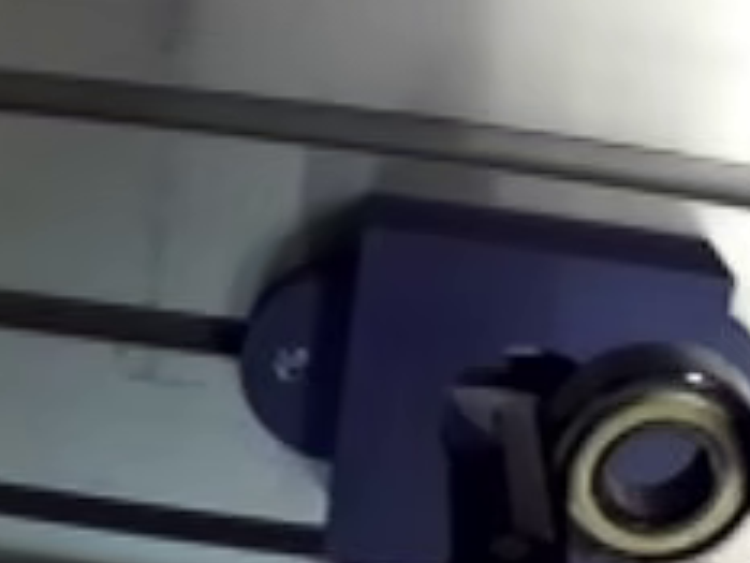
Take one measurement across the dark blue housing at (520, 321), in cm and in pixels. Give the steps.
Real size ≈ 9.7 cm
Edges: (285, 441), (686, 237)
Apparent size = √((686 - 285)² + (441 - 237)²) = 450 px
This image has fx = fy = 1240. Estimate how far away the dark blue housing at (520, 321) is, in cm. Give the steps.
Depth = focal length × real size / apparent size = 1240 × 9.7 / 450 = 26.7 cm
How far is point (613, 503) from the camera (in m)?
0.179
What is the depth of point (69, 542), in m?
0.291
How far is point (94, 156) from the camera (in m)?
0.253
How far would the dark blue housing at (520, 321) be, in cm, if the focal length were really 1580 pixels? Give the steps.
Depth = focal length × real size / apparent size = 1580 × 9.7 / 450 = 34.1 cm
